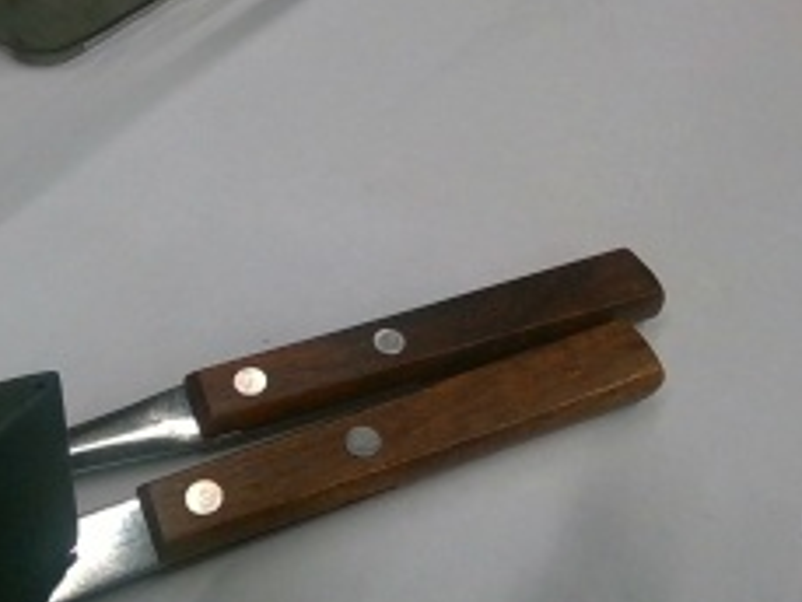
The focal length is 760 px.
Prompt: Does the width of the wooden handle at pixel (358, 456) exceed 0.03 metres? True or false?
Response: False

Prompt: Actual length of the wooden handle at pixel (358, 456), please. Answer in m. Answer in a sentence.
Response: Along its longest axis, the wooden handle at pixel (358, 456) measures 0.097 metres.

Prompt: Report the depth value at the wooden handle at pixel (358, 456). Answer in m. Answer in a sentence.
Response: Measured from the camera, the wooden handle at pixel (358, 456) is 0.129 metres away.

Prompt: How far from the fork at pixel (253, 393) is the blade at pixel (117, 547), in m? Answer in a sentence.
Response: The fork at pixel (253, 393) lies at a distance from the blade at pixel (117, 547) of about 0.034 metres.

